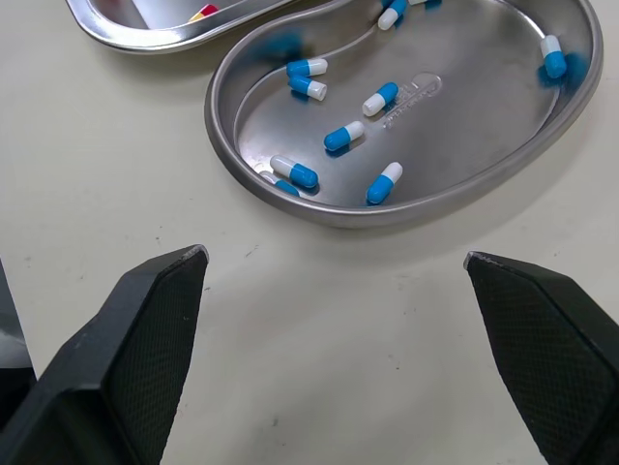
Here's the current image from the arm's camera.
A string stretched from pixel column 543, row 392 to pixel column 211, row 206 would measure 13 cm.
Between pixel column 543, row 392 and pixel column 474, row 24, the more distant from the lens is pixel column 474, row 24.
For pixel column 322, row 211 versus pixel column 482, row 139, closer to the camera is pixel column 322, row 211.
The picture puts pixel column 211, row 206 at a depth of 16 cm.
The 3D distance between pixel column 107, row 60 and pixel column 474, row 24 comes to 19 cm.
